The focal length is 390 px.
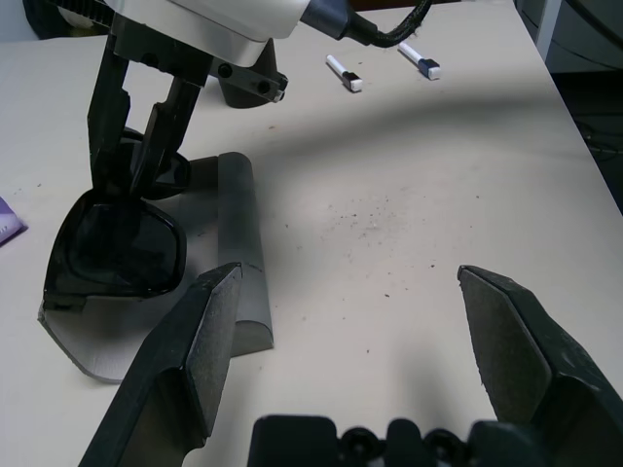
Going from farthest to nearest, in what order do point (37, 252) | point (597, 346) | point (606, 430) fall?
point (37, 252) → point (597, 346) → point (606, 430)

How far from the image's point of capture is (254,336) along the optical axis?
17.2 centimetres

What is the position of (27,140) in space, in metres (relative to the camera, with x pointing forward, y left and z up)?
(0.410, 0.309, 0.103)

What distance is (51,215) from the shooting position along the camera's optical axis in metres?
0.292

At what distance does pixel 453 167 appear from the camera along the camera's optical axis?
26.5cm

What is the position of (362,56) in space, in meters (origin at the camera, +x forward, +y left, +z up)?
(0.460, -0.063, 0.217)

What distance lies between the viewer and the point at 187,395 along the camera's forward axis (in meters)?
0.076

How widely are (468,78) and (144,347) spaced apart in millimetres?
393

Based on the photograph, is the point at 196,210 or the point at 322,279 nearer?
the point at 322,279

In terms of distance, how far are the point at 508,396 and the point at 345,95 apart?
0.346 m

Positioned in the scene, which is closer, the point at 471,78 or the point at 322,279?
the point at 322,279

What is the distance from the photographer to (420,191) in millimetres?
252

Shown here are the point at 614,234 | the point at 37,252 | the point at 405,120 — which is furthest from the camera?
the point at 405,120

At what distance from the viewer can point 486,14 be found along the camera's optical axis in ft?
1.720

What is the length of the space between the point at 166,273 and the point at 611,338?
19.7 cm

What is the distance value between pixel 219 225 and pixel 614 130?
2038 millimetres

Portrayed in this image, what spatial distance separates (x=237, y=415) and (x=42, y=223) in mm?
231

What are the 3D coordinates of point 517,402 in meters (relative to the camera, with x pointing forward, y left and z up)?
(0.082, -0.045, -0.037)

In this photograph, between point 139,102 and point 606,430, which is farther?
point 139,102

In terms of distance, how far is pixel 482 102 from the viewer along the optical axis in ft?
1.085

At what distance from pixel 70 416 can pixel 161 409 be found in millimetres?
135

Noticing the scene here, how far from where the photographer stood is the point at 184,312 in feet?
0.287

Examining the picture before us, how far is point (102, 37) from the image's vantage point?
0.752 metres
